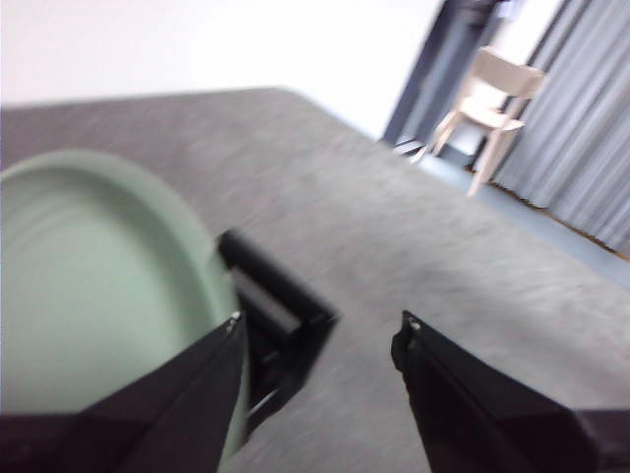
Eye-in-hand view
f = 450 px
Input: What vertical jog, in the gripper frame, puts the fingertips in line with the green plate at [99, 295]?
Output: down: 4.3 cm
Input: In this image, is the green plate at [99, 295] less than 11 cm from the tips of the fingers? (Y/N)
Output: N
